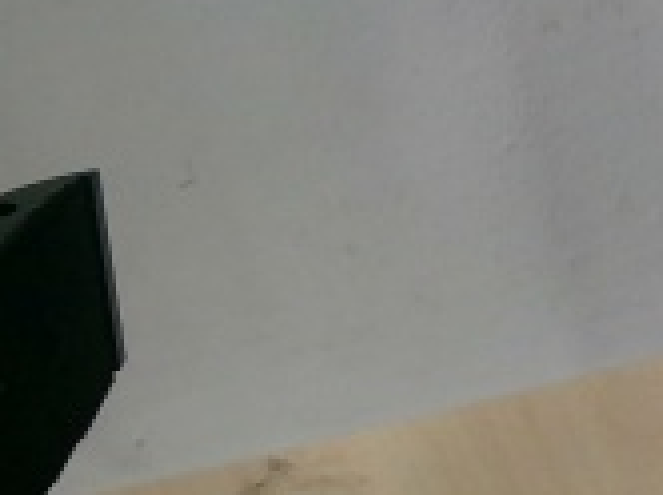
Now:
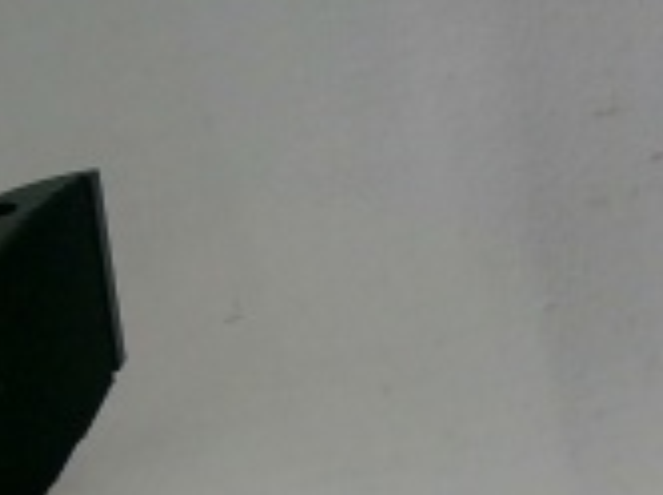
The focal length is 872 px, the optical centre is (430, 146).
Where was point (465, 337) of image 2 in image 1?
[427, 187]
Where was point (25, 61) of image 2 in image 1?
out of view
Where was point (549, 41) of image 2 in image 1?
out of view
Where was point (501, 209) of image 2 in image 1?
[450, 42]
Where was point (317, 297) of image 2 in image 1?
[272, 153]
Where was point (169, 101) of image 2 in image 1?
out of view
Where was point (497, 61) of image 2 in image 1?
out of view
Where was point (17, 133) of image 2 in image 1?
out of view
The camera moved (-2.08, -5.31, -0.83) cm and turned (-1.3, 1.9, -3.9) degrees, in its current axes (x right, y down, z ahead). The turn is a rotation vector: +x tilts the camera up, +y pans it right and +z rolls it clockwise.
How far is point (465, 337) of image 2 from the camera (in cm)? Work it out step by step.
Match in image 1: (427, 187)
Lens distortion: small
With the camera's turn undone = (427, 187) rotated by (1.3, -1.9, 3.9) degrees = (396, 166)
Parallax in y = 166 - 337 = -171 px
Pixels from centre = 166 - 146 = 20 px
Depth = (focal length × move down - pixels from centre × move ahead) / parallax = (872 × (-5.31) - 20 × (-0.83)) / (-171) = (-4630.32 - (-16.6)) / (-171) = -4613.72 / (-171) = 27.0 cm
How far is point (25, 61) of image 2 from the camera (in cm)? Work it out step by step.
Match in image 1: out of view, so can't triangulate
Depth by eye ≈ 24.1 cm
